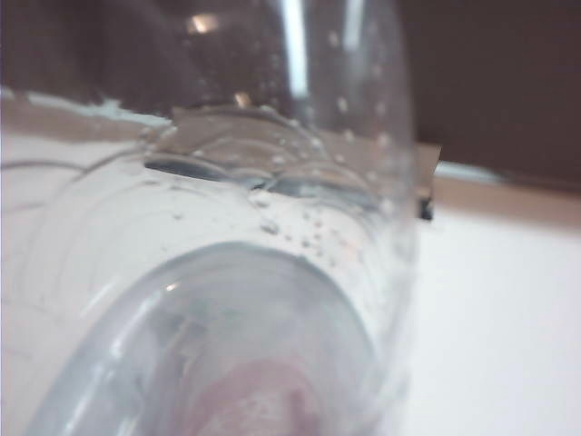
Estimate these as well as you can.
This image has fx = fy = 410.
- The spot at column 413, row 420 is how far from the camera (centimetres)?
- 25.8cm
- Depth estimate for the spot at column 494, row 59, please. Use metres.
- 0.489m
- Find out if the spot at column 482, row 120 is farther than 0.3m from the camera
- Yes
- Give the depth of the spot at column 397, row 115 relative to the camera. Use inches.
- 21.8in
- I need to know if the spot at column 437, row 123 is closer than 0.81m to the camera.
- Yes
